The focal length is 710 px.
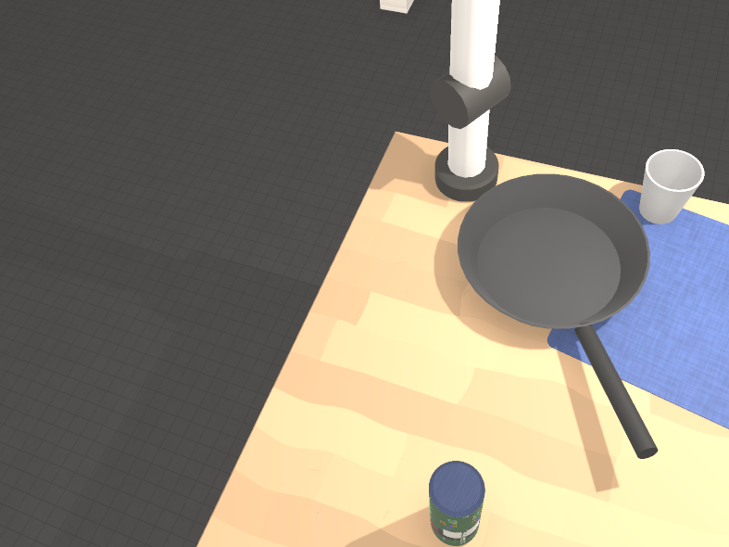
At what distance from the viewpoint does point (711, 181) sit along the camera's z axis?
6.034 ft

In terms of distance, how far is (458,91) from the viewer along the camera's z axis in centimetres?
84.8

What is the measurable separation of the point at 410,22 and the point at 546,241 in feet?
5.033

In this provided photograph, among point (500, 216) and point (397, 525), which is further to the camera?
point (500, 216)

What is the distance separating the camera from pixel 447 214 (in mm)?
1005

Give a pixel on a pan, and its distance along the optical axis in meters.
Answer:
(560, 267), 0.935 meters

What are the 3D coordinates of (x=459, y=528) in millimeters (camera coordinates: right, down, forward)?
(94, 251, 695)

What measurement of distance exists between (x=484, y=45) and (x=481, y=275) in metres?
0.295

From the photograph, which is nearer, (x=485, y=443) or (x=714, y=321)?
(x=485, y=443)

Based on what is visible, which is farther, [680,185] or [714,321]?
[680,185]

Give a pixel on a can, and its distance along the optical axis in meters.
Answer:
(456, 502), 0.659 meters

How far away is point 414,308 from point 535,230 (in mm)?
203

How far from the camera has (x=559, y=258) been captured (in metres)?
0.943

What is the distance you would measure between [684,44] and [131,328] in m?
1.777

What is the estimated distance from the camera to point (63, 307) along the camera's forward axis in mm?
1812

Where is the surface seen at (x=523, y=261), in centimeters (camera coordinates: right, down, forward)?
(21.3, -1.5, 94.5)

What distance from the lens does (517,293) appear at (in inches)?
36.21

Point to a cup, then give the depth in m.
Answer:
(672, 176), 0.952 m

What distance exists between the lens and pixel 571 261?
93.8 centimetres

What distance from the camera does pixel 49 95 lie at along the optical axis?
225.4cm
